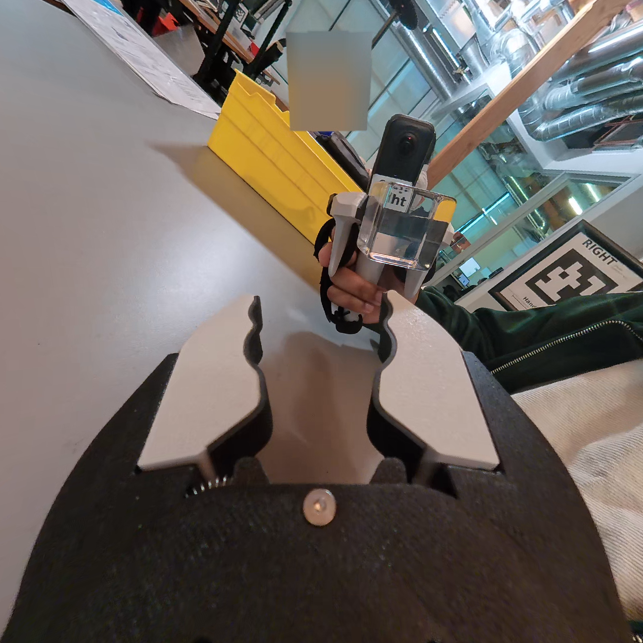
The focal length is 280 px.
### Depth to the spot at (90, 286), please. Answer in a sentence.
I'd say 5.9 in.

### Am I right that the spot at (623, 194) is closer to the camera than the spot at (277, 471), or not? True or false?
False

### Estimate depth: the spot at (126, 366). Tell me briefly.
About 5.5 in.

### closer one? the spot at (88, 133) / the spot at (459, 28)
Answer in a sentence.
The spot at (88, 133) is closer to the camera.

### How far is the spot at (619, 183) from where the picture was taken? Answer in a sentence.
It's about 102.4 in away.

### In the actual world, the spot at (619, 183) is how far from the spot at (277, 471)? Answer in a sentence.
My estimate is 158.3 in.

